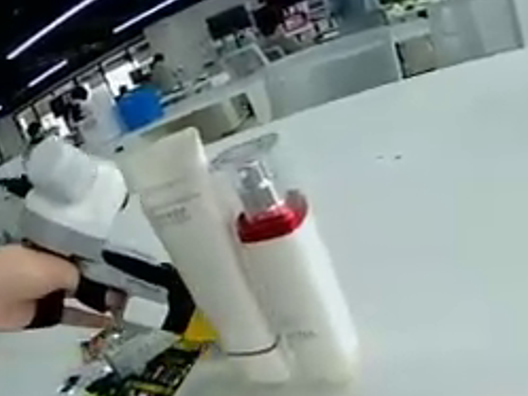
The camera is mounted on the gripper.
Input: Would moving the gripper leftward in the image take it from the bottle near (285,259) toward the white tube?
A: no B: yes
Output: B
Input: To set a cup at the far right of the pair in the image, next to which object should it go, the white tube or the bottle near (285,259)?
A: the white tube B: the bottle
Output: B
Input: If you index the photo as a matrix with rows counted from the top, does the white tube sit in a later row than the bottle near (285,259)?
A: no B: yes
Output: A
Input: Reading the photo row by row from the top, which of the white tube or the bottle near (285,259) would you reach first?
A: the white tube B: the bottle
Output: A
